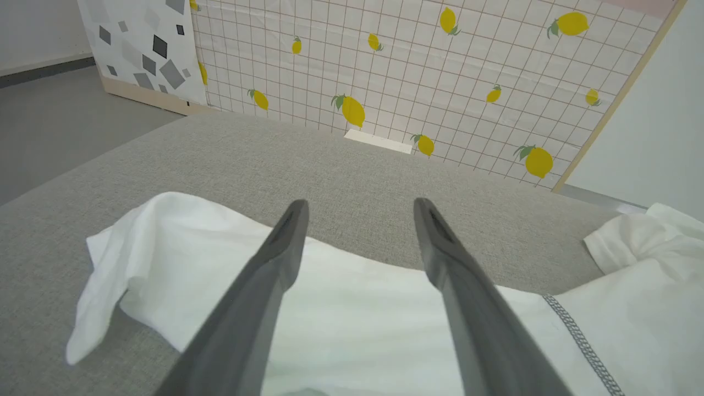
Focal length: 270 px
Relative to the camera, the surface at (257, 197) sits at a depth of 25.5 centimeters.
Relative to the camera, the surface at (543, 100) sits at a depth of 71.4 centimeters.
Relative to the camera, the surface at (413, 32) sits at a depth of 71.9 centimeters.
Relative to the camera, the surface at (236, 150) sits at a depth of 32.4 centimeters.
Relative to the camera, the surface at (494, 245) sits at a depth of 24.2 centimeters.
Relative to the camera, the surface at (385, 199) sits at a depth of 27.6 centimeters.
